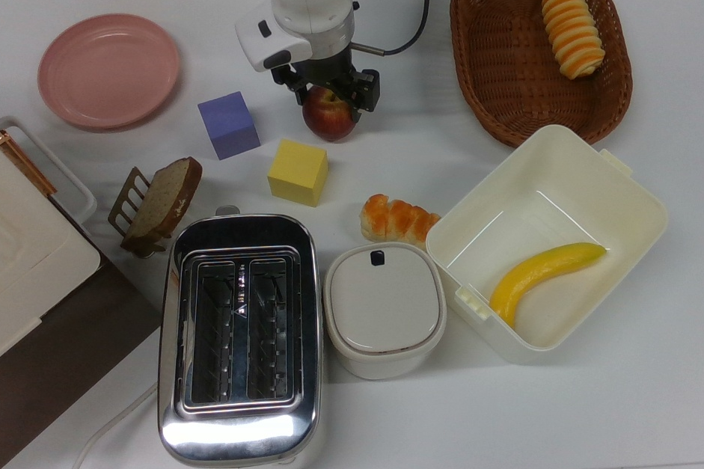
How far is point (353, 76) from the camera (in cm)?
82.5
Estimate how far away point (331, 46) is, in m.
0.73
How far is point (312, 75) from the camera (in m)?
0.79
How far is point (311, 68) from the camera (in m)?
0.78
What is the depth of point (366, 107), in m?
0.86
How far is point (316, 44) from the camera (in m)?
0.72
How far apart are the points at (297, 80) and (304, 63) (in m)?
0.08
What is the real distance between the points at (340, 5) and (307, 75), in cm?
12.4
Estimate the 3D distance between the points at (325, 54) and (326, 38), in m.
0.03
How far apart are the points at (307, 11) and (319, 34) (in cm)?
3.5
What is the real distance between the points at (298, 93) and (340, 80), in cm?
9.3
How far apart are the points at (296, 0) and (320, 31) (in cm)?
5.4
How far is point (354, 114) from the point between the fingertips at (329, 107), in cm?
4.8
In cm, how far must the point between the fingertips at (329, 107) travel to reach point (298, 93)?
5.0
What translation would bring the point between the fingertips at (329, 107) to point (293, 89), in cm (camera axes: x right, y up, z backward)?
-4.5, 1.8, 3.8
